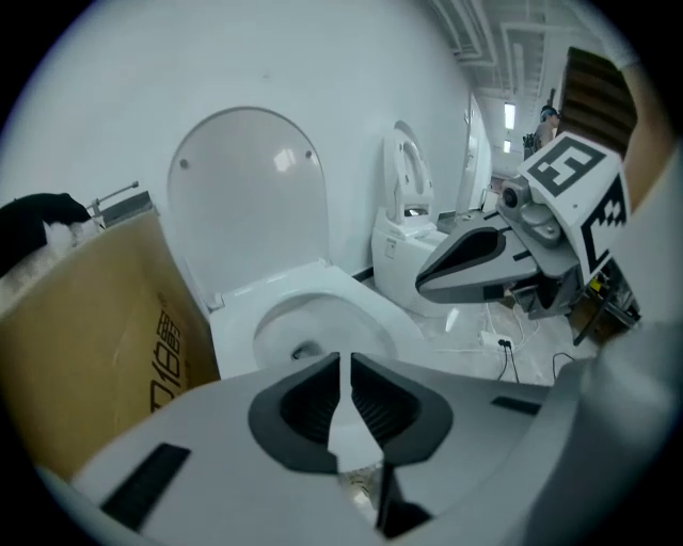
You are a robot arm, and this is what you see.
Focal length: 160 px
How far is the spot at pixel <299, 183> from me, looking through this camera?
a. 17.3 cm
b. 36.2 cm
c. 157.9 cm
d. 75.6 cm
b. 36.2 cm
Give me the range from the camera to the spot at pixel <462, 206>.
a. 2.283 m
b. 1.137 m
a. 2.283 m
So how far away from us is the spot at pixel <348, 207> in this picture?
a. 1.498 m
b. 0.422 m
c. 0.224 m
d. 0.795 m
d. 0.795 m
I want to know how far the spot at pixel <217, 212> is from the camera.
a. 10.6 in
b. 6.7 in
a. 10.6 in
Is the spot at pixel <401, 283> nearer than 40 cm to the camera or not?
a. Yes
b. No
b. No
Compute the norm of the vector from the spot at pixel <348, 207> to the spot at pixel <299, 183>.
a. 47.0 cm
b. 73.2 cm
a. 47.0 cm
